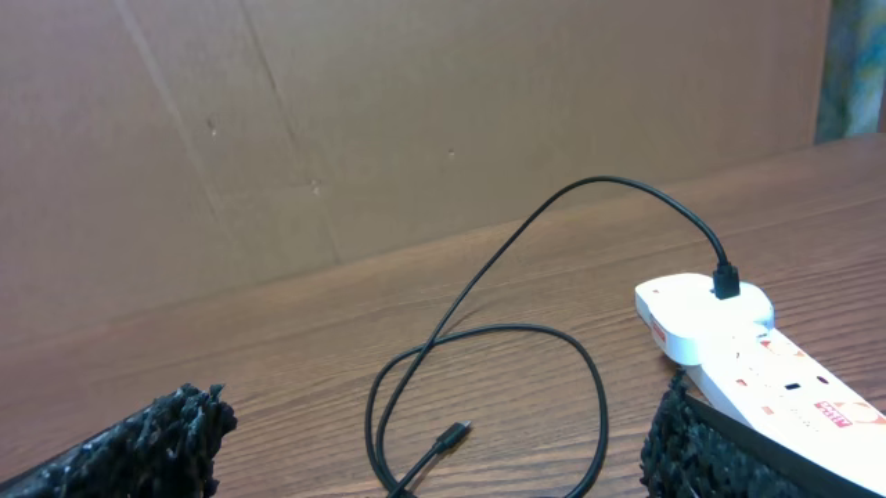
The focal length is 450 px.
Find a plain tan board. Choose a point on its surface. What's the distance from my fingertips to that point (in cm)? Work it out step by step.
Where the fingertips would meet: pixel (437, 411), depth ≈ 9.5 cm
Plain tan board: pixel (465, 103), depth ≈ 57.0 cm
Forward = object depth - fingertip depth = 57.0 - 9.5 = 47.5 cm
Right of the fingertips ≈ 3.4 cm
Down from the fingertips ≈ -21.7 cm
Distance = sqrt(forward^2 + right^2 + down^2) = sqrt(47.5^2 + 3.4^2 + (-21.7)^2) = 52.3 cm
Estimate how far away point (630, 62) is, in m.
0.552
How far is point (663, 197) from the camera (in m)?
0.307
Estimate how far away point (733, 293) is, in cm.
28.4
